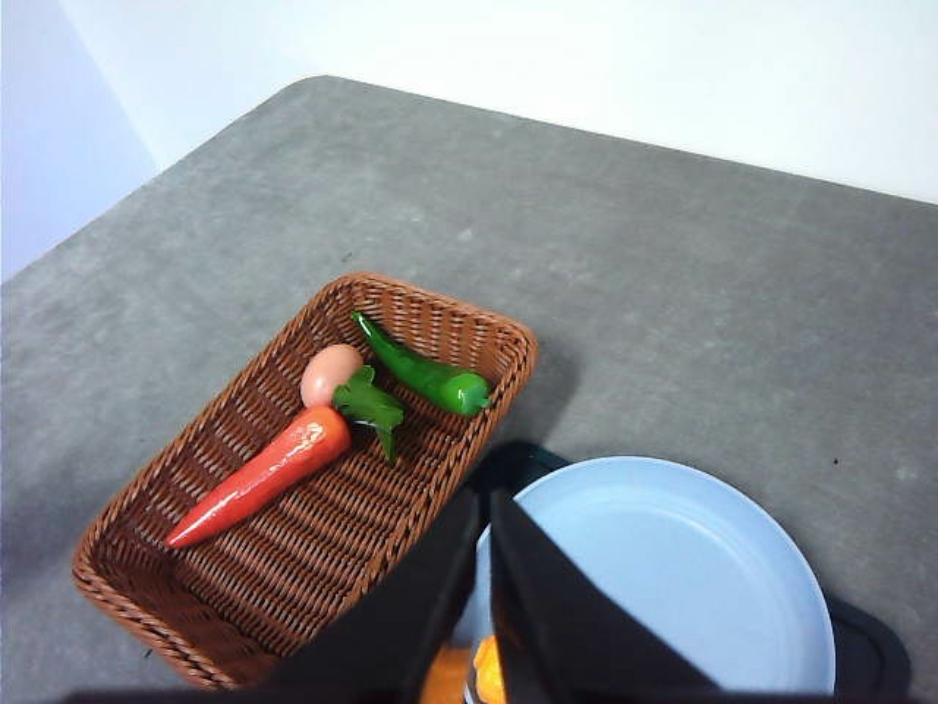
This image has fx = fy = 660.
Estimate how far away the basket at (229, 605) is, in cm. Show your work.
Physical size ≈ 29.3 cm
Edges: (144, 640), (477, 308)
Size in the image = √((477 − 144)² + (640 − 308)²) = 470 px
Distance from the camera = focal length × physical size / size in the image = 660 × 29.3 / 470 = 41.1 cm
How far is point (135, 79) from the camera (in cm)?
120.1
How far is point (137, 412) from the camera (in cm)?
56.5
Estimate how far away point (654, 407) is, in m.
0.488
